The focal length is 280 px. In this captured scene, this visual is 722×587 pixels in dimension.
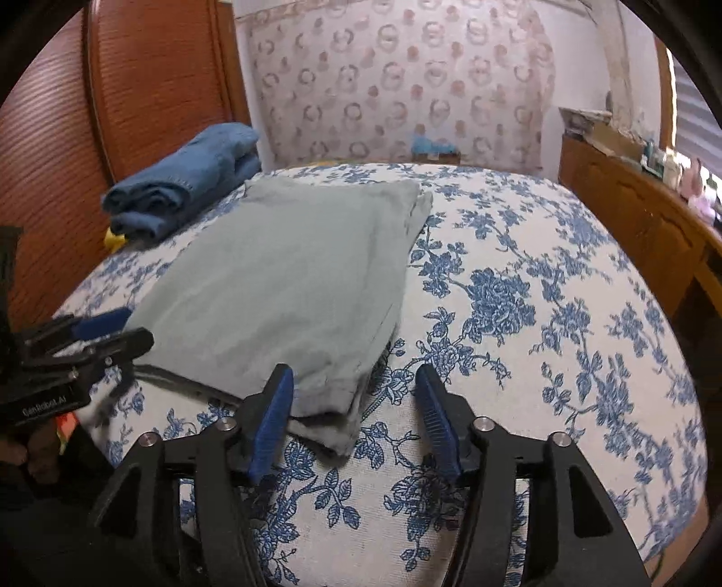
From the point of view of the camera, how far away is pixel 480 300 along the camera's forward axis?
0.162m

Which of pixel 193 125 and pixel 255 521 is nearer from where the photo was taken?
pixel 255 521

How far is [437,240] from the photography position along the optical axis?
0.220 m

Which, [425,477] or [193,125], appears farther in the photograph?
[193,125]

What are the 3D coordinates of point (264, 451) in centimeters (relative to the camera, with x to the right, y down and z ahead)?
(-2.7, 4.6, 7.3)

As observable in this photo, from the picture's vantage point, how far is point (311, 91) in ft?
5.510

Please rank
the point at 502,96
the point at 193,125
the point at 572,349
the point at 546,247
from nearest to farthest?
the point at 572,349, the point at 546,247, the point at 193,125, the point at 502,96

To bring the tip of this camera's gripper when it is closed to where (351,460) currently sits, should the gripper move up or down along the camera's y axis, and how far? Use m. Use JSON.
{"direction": "down", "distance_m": 0.030}

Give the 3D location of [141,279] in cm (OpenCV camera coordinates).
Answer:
(-23.2, -2.1, 23.9)

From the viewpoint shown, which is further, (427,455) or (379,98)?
(379,98)

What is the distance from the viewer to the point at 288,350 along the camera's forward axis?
14.3 cm

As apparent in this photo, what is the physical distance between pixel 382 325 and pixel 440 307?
0.041 meters

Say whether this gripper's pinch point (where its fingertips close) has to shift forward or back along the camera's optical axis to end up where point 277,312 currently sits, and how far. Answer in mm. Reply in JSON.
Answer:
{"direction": "forward", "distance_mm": 34}

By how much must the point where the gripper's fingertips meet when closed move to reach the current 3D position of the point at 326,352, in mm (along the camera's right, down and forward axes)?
(-14, -10, 9)

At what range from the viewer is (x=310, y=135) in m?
1.936

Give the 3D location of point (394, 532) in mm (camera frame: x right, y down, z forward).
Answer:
(15, 88, 76)

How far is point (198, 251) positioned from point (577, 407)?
0.292m

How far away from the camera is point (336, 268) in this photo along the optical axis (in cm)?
18.9

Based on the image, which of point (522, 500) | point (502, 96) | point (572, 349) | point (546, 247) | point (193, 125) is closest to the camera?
point (522, 500)

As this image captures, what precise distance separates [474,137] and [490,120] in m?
0.190

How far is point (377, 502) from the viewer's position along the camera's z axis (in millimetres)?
87

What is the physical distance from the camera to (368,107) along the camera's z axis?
169.3 cm

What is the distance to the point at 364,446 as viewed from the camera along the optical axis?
0.107 meters

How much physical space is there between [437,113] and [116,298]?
210.5 cm

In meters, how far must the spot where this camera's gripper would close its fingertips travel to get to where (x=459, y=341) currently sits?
0.059

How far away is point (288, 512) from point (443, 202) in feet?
0.971

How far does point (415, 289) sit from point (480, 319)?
0.154 feet
